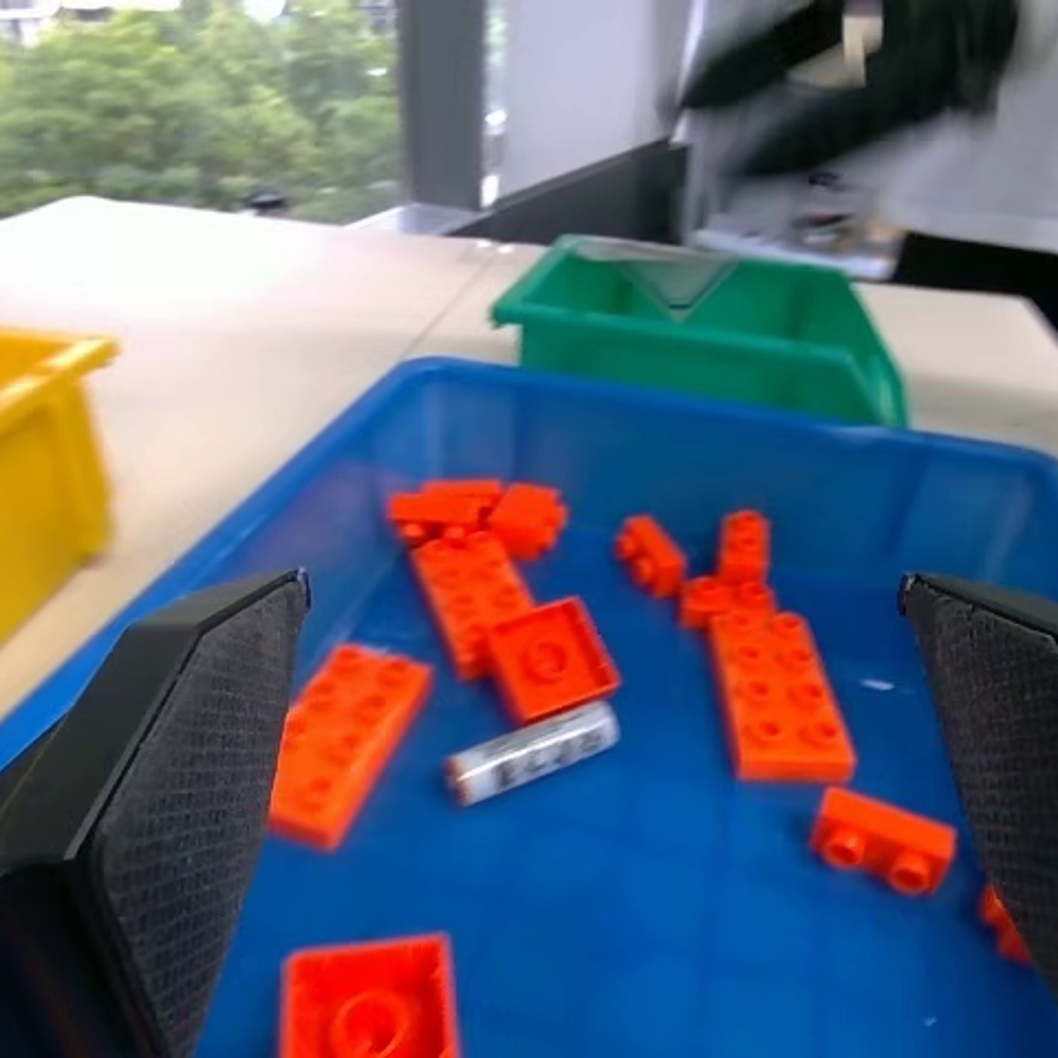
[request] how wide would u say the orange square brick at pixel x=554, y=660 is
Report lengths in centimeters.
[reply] 3.2
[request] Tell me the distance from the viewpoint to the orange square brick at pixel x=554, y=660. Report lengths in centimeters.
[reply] 25.3
